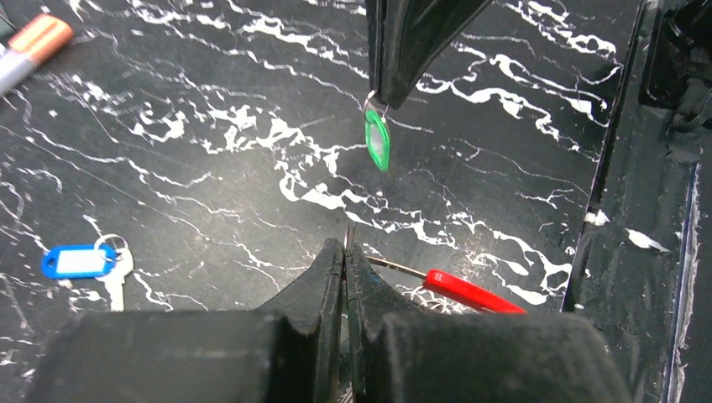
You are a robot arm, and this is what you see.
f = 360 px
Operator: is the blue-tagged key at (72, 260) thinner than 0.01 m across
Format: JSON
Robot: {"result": false}
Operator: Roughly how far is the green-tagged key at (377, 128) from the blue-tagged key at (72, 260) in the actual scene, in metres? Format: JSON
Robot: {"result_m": 0.222}
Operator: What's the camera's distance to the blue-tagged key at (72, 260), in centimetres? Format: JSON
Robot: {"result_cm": 24.1}
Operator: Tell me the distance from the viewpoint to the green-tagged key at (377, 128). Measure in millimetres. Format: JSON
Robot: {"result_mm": 182}
